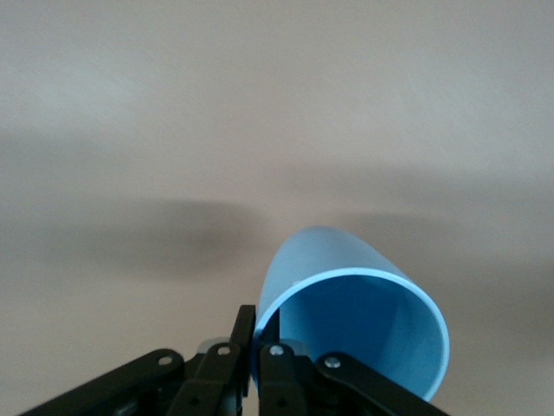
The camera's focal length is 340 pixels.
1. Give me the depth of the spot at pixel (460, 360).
15.4 inches.
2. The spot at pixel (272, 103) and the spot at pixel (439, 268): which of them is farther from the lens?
The spot at pixel (439, 268).
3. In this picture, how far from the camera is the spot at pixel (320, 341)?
8.1 inches.
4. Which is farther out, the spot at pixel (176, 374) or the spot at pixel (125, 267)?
The spot at pixel (125, 267).
